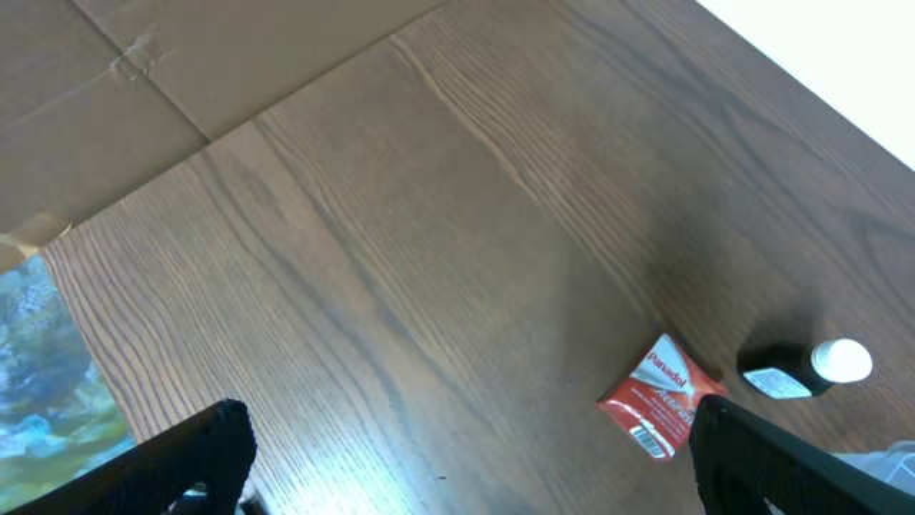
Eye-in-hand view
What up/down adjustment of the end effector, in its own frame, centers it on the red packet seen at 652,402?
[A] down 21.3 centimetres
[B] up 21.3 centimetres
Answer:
A
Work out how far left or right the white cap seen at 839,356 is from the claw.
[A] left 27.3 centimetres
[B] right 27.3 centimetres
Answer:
B
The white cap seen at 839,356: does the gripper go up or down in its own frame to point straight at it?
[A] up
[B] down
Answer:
B
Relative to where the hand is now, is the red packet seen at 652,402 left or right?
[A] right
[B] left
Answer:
A
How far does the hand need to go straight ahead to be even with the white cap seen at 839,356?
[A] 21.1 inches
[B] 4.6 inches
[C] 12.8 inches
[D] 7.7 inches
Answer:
D
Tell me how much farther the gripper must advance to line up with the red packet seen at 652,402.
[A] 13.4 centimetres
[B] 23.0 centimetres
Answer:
B
